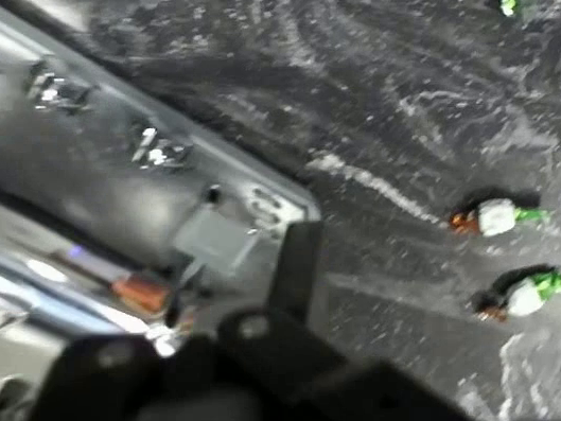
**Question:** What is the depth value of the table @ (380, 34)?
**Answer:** Roughly 43.6 centimetres.

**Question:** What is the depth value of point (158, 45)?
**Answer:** Roughly 44.0 centimetres.

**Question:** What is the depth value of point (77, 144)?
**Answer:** Roughly 37.0 centimetres.

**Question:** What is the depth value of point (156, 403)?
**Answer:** Roughly 11.1 centimetres.

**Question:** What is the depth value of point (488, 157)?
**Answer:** Roughly 46.8 centimetres.

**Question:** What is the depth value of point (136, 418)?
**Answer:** Roughly 10.3 centimetres.

